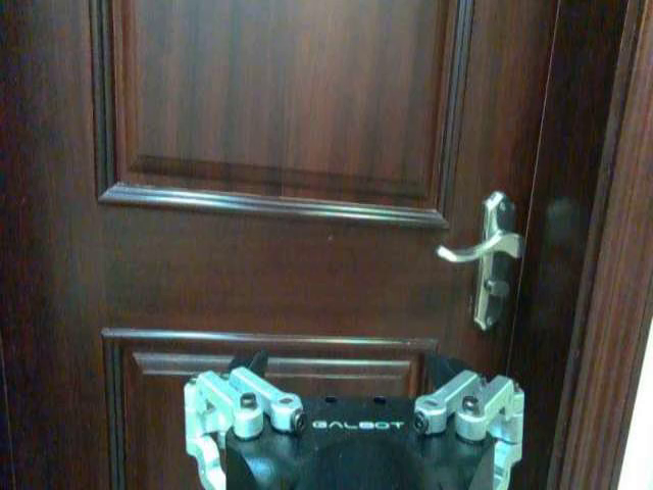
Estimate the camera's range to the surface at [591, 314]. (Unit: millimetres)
I'd say 359 mm.

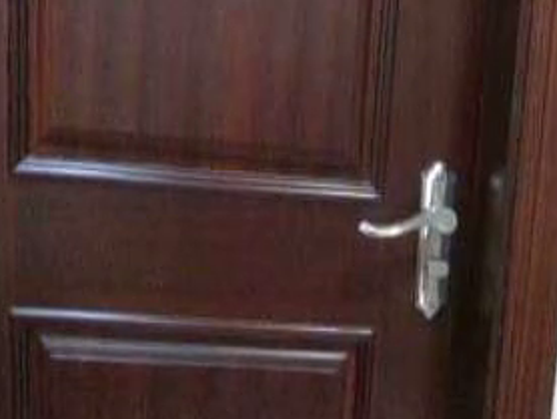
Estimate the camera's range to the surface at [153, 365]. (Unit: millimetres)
I'd say 794 mm.

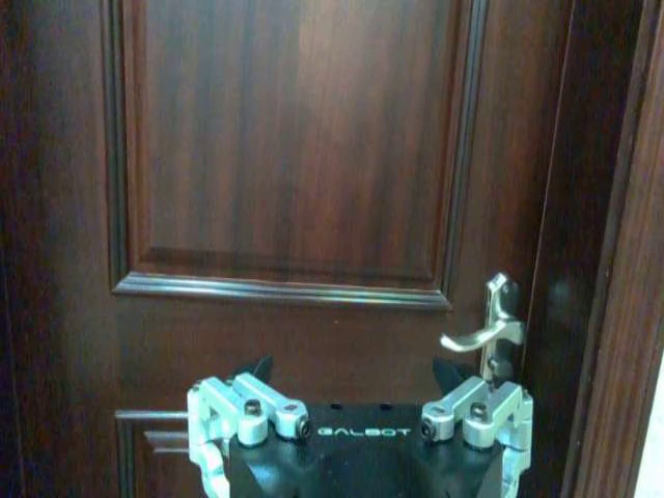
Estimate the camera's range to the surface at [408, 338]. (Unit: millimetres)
I'd say 452 mm.

